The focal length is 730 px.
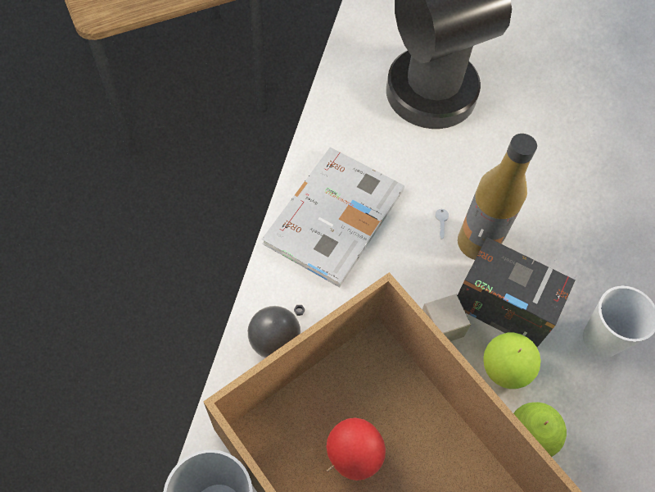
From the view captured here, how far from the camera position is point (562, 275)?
915 millimetres

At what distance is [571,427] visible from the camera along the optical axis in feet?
2.981

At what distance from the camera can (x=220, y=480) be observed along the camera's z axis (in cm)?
84.3

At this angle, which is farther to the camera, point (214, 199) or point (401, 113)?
point (214, 199)

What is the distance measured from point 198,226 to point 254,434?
106.2 centimetres

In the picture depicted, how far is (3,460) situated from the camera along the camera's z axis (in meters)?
1.591

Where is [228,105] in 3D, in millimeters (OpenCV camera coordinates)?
(-281, -397, 2070)

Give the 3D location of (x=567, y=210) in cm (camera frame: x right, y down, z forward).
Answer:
(34.7, -5.1, 105.8)

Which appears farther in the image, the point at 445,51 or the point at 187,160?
the point at 187,160

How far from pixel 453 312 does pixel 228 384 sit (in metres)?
0.305

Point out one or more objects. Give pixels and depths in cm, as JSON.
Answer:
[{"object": "ball", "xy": [272, 330], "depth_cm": 88.4}, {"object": "bottle", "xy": [498, 198], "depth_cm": 88.4}, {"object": "cube", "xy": [449, 316], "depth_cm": 92.3}, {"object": "book", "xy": [333, 216], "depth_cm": 102.1}]

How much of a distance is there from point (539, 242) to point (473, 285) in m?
0.180

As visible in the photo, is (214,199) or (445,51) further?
(214,199)

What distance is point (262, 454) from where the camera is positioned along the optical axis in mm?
876

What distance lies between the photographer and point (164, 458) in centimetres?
160.6

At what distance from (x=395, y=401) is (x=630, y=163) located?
0.523 meters

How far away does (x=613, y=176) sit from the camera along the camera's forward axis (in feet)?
3.573

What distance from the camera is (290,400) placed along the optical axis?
908 millimetres
